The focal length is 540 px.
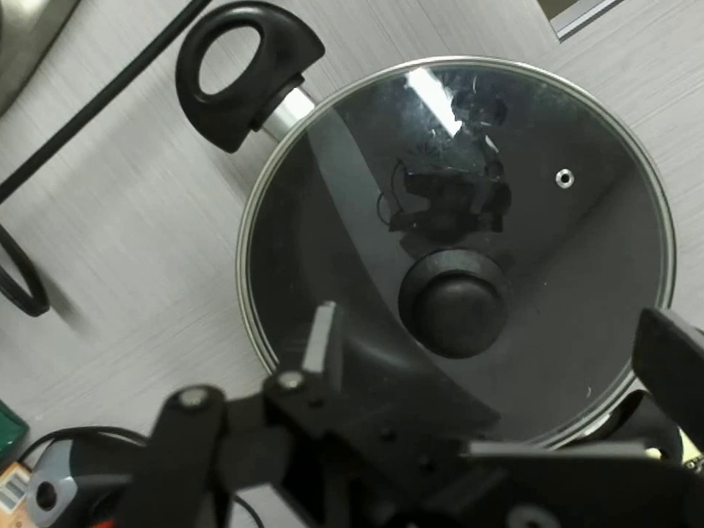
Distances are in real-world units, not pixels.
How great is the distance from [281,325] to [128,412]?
0.25m

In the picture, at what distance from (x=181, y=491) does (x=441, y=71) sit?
0.24m

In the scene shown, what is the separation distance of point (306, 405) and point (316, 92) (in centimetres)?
32.2

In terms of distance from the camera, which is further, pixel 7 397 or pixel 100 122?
pixel 7 397

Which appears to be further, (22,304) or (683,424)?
(22,304)

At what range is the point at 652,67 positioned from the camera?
362 mm

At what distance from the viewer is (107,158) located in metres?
0.43

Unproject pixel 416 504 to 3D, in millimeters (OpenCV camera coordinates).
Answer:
(9, 35, 78)

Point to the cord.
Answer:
(92, 110)

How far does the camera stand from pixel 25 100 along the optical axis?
42.4 cm

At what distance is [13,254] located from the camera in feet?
1.50

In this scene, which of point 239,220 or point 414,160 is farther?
point 239,220

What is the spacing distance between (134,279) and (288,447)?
384 millimetres

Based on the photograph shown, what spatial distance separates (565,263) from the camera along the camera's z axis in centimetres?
29.3

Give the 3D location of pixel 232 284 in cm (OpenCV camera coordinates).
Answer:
(-9.8, 1.7, 45.0)

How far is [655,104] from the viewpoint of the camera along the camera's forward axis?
1.210 feet

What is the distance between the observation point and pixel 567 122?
266mm

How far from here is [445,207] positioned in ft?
0.95
